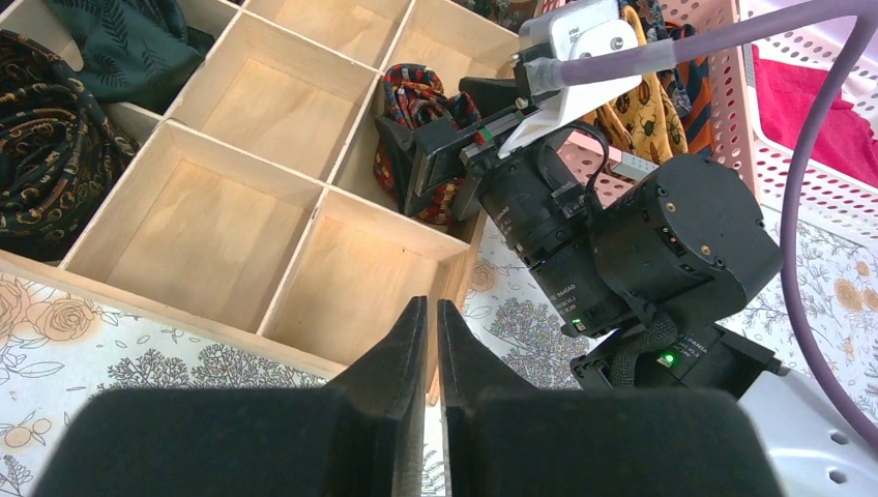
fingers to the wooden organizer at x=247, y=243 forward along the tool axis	12.8 cm.
